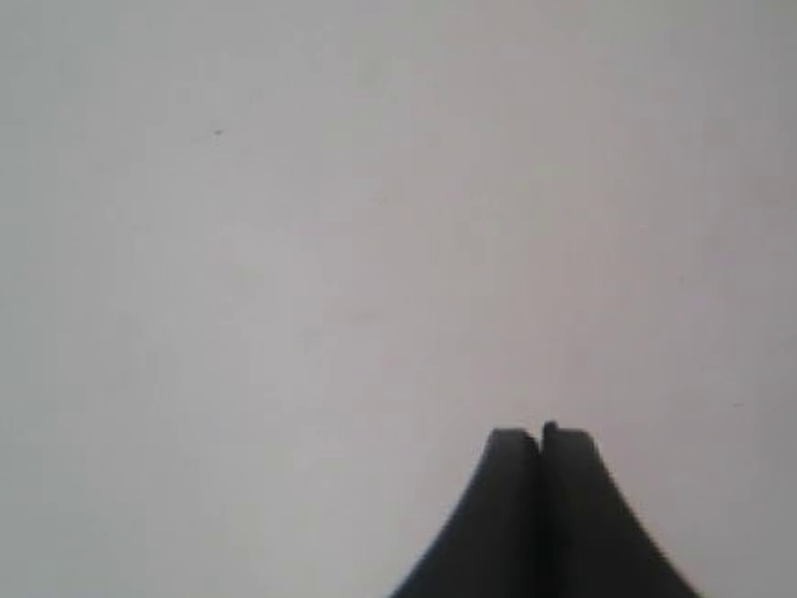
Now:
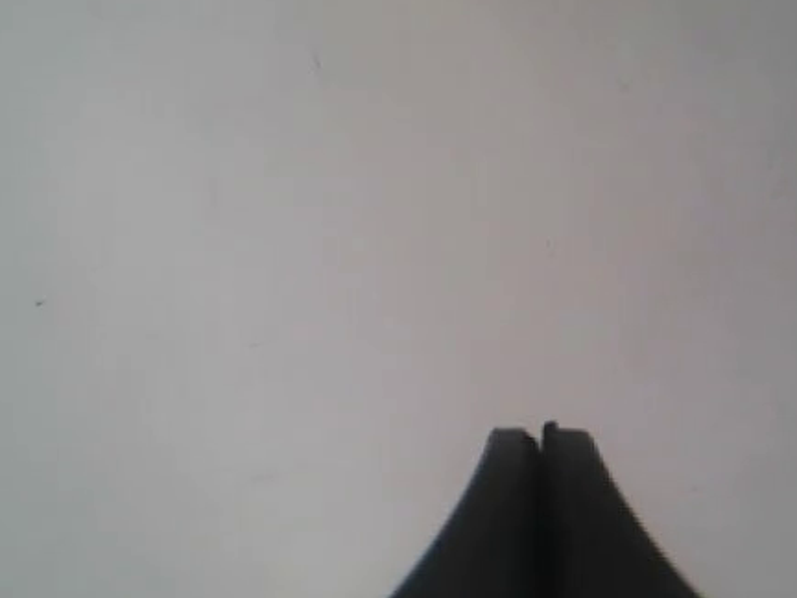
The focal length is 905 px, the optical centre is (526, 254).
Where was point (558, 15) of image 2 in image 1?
out of view
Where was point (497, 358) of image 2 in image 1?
[569, 253]
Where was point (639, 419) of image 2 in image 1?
[688, 332]
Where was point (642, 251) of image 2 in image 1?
[714, 178]
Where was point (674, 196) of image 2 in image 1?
[749, 133]
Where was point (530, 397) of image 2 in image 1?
[592, 293]
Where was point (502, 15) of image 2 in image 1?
out of view
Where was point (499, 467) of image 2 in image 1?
on the gripper
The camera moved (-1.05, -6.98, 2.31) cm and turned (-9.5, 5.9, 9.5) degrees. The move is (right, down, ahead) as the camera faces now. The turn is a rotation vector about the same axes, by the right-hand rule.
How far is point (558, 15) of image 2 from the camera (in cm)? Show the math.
Match in image 1: out of view, so can't triangulate
Depth by eye: about 22.2 cm
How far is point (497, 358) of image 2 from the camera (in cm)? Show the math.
Match in image 1: (569, 253)
Lens distortion: small
With the camera's turn undone = (569, 253) rotated by (9.5, -5.9, -9.5) degrees = (463, 103)
Parallax in y = 103 - 358 = -255 px
Pixels from centre = 103 - 254 = -151 px
Depth = (focal length * move down - pixels from centre * move ahead) / parallax = (905 * (-6.98) - (-151) * 2.31) / (-255) = (-6316.9 - (-348.81)) / (-255) = -5968.09 / (-255) = 23.4 cm
